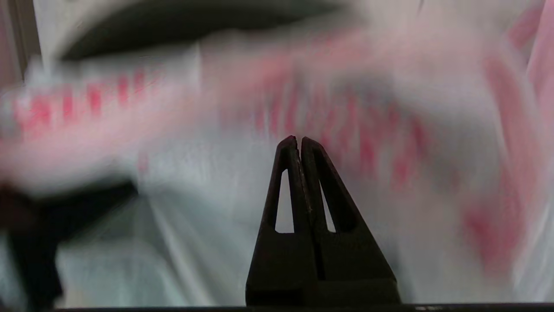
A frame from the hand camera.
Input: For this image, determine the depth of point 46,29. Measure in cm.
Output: 48.8 cm.
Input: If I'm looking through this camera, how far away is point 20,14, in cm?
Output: 46.8 cm.
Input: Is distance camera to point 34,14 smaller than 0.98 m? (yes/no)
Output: Yes.
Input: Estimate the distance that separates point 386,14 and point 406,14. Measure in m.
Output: 0.024 m.
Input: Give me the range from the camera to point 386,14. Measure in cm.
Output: 33.9 cm.
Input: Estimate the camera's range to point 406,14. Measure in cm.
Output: 33.4 cm.
